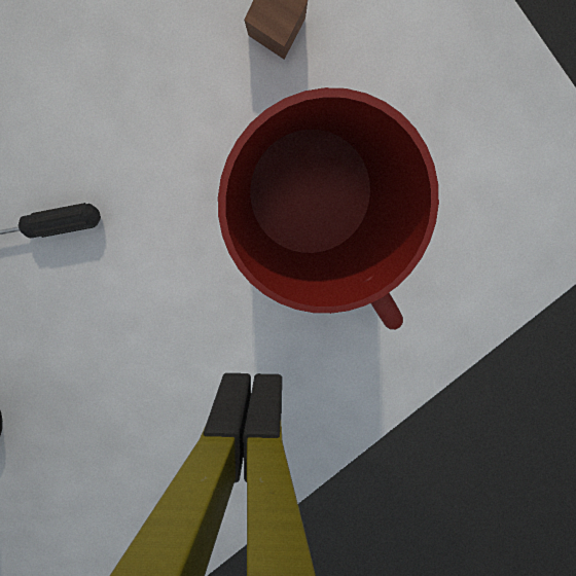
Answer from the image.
How far does the block sit to either side of the jaws? Reply in plain English. Approximately 0.3 centimeters right.
Are the gripper fingertips closer than 28 centimeters to the screwdriver? yes
The mug: lateral and vertical shift needed to align the TCP? Reply in plain English. You'd go 3.7 centimeters right and 4.7 centimeters up.
Where's the spot at pixel x=228, y=515 relative to the claw, left or right? Reply in plain English. Going by the photo, left.
